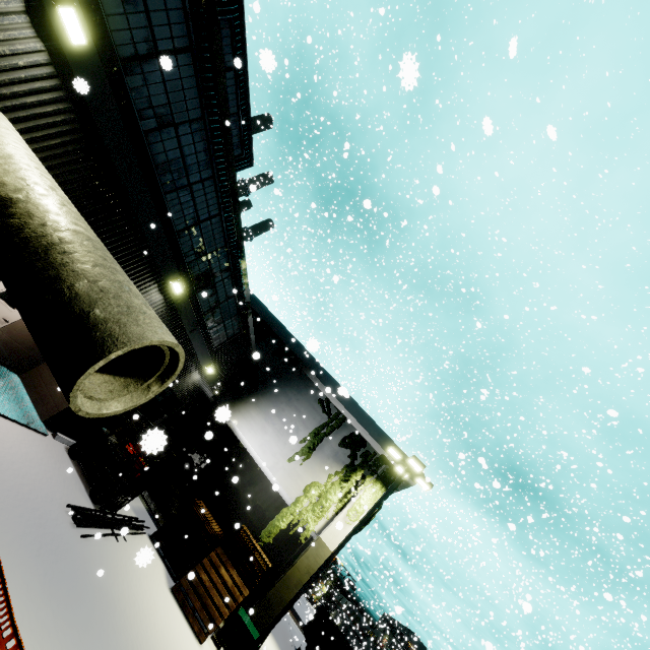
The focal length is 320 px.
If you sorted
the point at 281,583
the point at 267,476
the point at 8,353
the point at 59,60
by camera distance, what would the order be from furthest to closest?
the point at 267,476 → the point at 281,583 → the point at 8,353 → the point at 59,60

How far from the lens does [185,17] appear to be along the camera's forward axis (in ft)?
19.6

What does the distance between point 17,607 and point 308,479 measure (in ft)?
41.7

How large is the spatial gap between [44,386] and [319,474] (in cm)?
1234

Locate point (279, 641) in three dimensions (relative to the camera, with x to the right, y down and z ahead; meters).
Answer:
(-3.04, 21.26, 21.84)

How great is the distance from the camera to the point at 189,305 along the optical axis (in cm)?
1116

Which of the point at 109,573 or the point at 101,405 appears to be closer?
the point at 101,405

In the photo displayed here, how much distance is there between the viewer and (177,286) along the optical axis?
9922 mm

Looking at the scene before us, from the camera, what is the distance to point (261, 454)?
17109 mm

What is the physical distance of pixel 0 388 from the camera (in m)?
9.11

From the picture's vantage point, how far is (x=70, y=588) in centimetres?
658

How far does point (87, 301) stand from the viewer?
3.05 metres

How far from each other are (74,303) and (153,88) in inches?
223

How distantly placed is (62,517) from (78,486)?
211cm

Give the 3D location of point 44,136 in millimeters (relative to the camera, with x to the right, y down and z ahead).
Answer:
(-4864, -3263, 5629)

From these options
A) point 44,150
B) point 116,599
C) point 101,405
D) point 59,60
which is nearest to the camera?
point 101,405

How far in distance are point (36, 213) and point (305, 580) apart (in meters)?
16.3

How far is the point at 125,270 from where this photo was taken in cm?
852

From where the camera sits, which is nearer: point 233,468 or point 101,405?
point 101,405

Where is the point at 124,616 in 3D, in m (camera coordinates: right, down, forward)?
(-4.72, 6.87, 7.64)

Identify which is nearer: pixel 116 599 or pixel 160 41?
pixel 160 41

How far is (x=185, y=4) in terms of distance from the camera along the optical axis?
5.79 m

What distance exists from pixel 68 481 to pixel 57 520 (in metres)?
2.07
